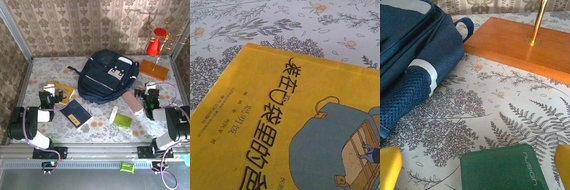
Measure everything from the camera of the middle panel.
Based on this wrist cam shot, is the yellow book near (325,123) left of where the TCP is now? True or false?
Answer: False
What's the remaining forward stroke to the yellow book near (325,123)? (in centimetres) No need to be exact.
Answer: Estimated 5 cm.
